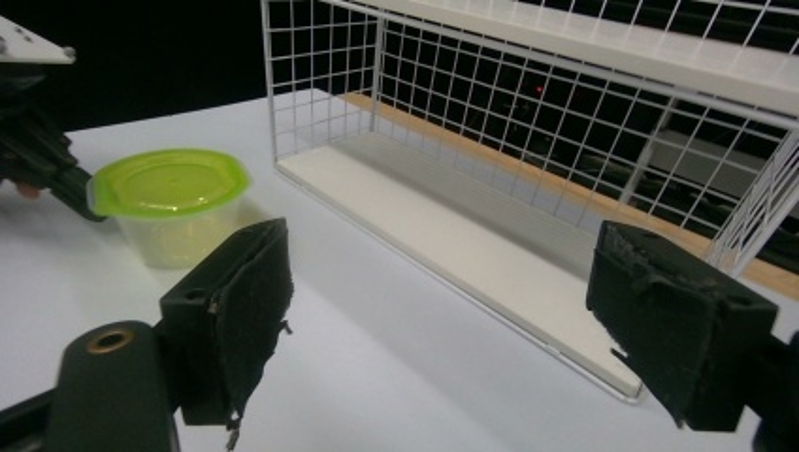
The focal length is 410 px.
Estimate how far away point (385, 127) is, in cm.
59.9
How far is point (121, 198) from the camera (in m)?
0.284
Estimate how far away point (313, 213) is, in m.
0.405
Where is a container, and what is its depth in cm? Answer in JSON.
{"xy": [172, 200], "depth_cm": 29.2}
